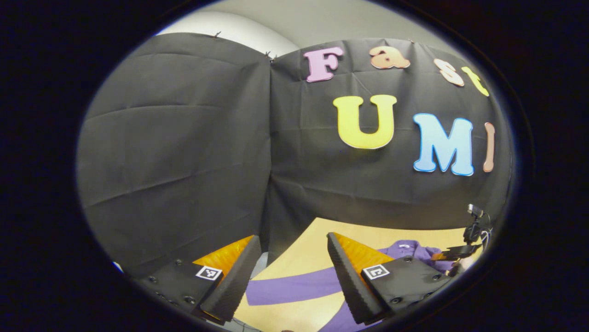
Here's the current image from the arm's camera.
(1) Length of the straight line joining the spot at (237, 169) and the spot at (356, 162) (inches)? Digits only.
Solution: 29.6
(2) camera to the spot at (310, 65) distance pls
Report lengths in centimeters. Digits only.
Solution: 86.9
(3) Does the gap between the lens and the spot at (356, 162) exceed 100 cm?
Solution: No.
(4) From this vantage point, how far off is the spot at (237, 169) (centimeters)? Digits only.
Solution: 94.0
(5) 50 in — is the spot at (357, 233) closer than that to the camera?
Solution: Yes.
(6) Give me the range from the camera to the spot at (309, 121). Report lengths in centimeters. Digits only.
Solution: 93.8
